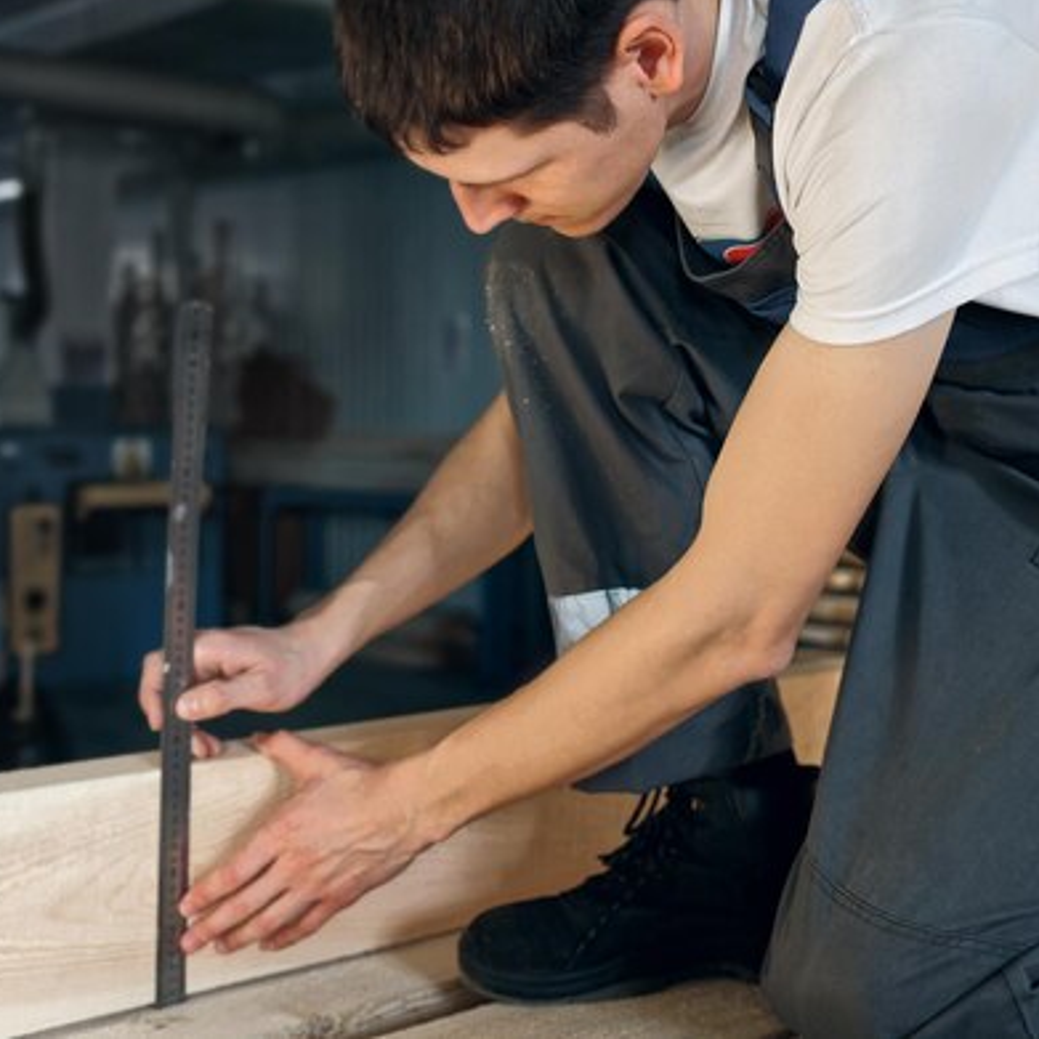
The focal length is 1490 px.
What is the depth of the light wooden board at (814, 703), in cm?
147.6
